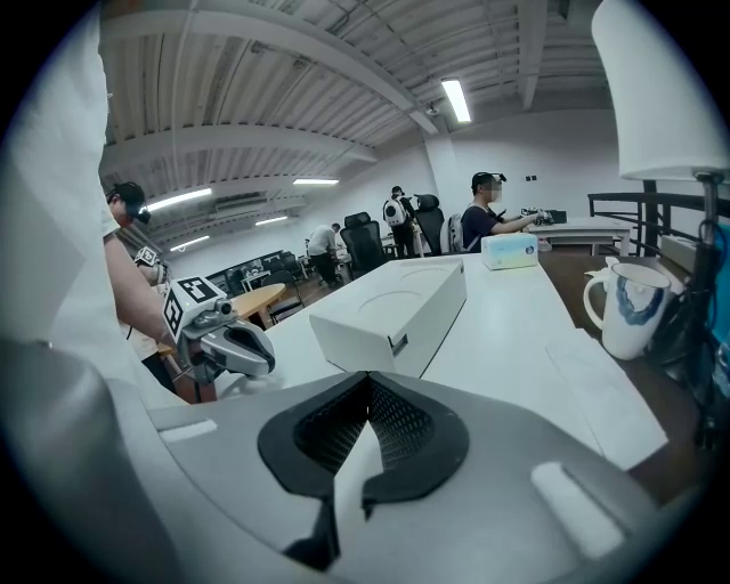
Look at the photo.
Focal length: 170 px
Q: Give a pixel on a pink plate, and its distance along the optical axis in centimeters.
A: I don't see the pink plate anywhere in the frame.
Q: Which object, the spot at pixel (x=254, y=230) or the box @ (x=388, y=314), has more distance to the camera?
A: the spot at pixel (x=254, y=230)
